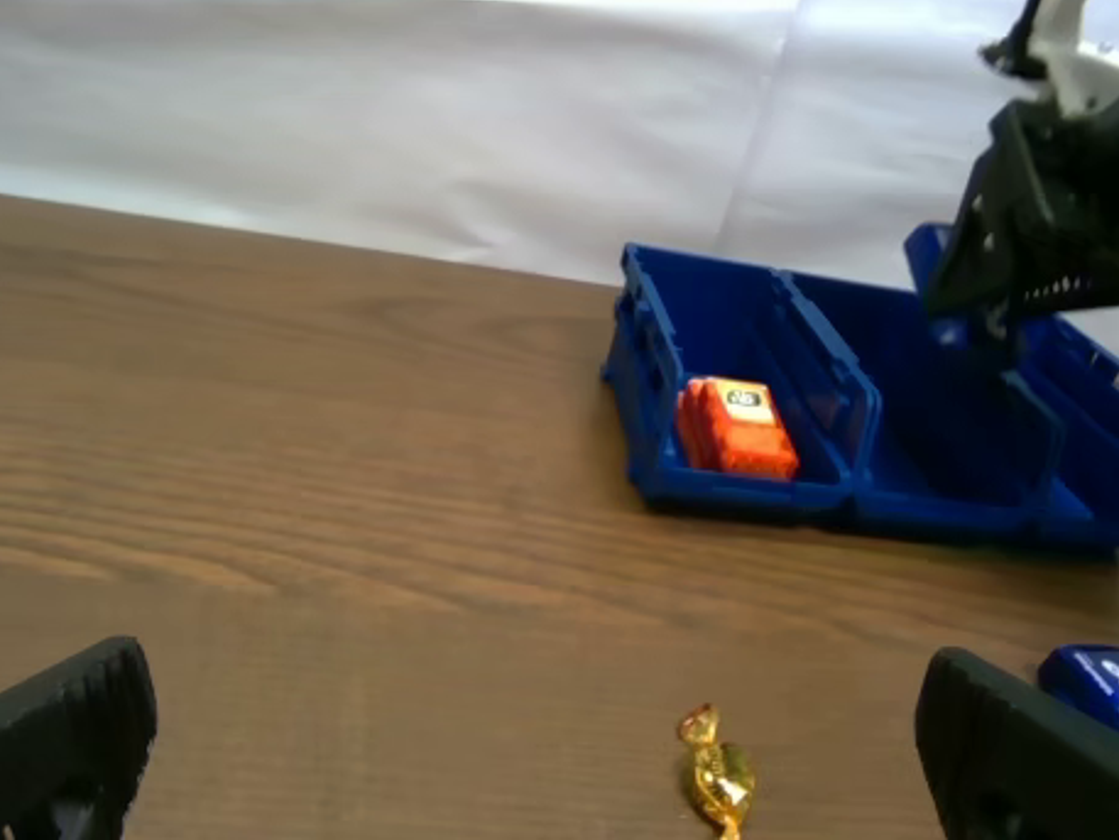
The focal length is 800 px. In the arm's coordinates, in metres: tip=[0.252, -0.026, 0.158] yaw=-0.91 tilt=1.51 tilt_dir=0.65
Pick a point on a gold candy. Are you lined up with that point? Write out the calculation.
Gold candy: at (718, 777)
Spot straight below the gripper: below the image
Gap right in the image ≈ 0.092 m
Gap up in the image ≈ 0.106 m
Image right, in the arm's axes = (cos(yaw), sin(yaw)) = (cos(-0.91), sin(-0.91)) = (0.614, -0.790)
Image up, in the arm's axes = (-sin(yaw), cos(yaw)) = (0.790, 0.614)
Move = gap right · image right + gap up · image up = 0.092 · (0.614, -0.790) + 0.106 · (0.790, 0.614) = (0.140, -0.008) m
Goal = tip + move = (0.252, -0.026) + (0.140, -0.008) = (0.392, -0.034) m
Length of the move = √(0.140² + (-0.008)²) = 0.140 m
Lined up (within 0.02 m)? 0.140 ≥ 0.02, so no
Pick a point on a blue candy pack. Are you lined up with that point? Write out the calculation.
Blue candy pack: at (1093, 677)
Spot straight below the gripper: below the image
Gap right in the image ≈ 0.255 m
Gap up in the image ≈ 0.169 m
Image right, in the arm's axes = (cos(yaw), sin(yaw)) = (cos(-0.91), sin(-0.91)) = (0.614, -0.790)
Image up, in the arm's axes = (-sin(yaw), cos(yaw)) = (0.790, 0.614)
Move = gap right · image right + gap up · image up = 0.255 · (0.614, -0.790) + 0.169 · (0.790, 0.614) = (0.290, -0.098) m
Goal = tip + move = (0.252, -0.026) + (0.290, -0.098) = (0.542, -0.124) m
Length of the move = √(0.290² + (-0.098)²) = 0.306 m
Lined up (within 0.02 m)? 0.306 ≥ 0.02, so no
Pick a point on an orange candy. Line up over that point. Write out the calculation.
Orange candy: at (728, 424)
Spot straight below the gripper: below the image
Gap right in the image ≈ 0.110 m
Gap up in the image ≈ 0.275 m
Image right, in the arm's axes = (cos(yaw), sin(yaw)) = (cos(-0.91), sin(-0.91)) = (0.614, -0.790)
Image up, in the arm's axes = (-sin(yaw), cos(yaw)) = (0.790, 0.614)
Move = gap right · image right + gap up · image up = 0.110 · (0.614, -0.790) + 0.275 · (0.790, 0.614) = (0.285, 0.082) m
Goal = tip + move = (0.252, -0.026) + (0.285, 0.082) = (0.537, 0.056) m
Length of the move = √(0.285² + 0.082²) = 0.297 m
Lined up before the move (within 0.02 m)? 0.297 ≥ 0.02, so no
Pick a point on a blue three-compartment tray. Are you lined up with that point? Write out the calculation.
Blue three-compartment tray: at (1051, 456)
Spot straight below the gripper: below the image
Gap right in the image ≈ 0.269 m
Gap up in the image ≈ 0.273 m
Image right, in the arm's axes = (cos(yaw), sin(yaw)) = (cos(-0.91), sin(-0.91)) = (0.614, -0.790)
Image up, in the arm's axes = (-sin(yaw), cos(yaw)) = (0.790, 0.614)
Move = gap right · image right + gap up · image up = 0.269 · (0.614, -0.790) + 0.273 · (0.790, 0.614) = (0.381, -0.045) m
Goal = tip + move = (0.252, -0.026) + (0.381, -0.045) = (0.633, -0.071) m
Length of the move = √(0.381² + (-0.045)²) = 0.384 m
Lined up (within 0.02 m)? 0.384 ≥ 0.02, so no
